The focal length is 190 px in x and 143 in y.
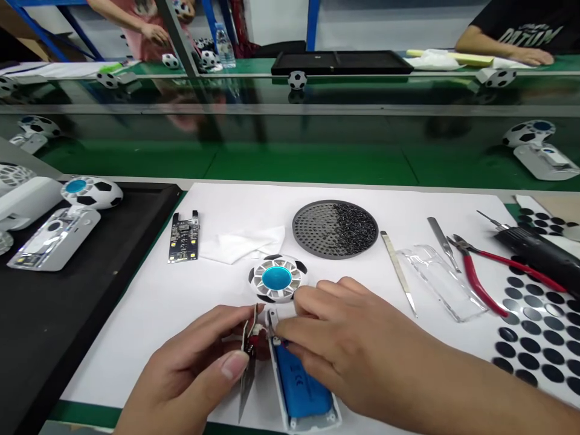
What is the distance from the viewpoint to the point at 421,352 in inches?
4.58

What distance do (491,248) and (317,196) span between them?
25.3cm

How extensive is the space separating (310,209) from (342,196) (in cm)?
6.7

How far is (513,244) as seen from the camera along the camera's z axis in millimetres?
247

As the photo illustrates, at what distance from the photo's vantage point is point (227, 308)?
0.17 meters

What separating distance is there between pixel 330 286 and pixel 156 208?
0.909 ft

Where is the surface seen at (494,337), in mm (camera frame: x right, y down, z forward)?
(210, 164, 197)

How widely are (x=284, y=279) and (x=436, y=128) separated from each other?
1.69m

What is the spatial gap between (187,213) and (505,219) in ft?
1.59

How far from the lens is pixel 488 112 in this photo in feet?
3.31

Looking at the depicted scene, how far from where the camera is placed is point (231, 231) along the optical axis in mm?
271

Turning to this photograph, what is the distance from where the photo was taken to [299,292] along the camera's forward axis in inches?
6.42

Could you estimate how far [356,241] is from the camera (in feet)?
0.82

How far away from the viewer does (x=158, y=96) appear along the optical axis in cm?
121.3

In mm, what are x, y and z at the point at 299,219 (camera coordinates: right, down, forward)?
(15, 4, 279)

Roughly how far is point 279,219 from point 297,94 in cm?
68.1

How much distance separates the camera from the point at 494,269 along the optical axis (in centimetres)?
24.2

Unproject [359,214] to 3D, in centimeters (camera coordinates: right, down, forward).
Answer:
(10.0, -0.4, 27.5)
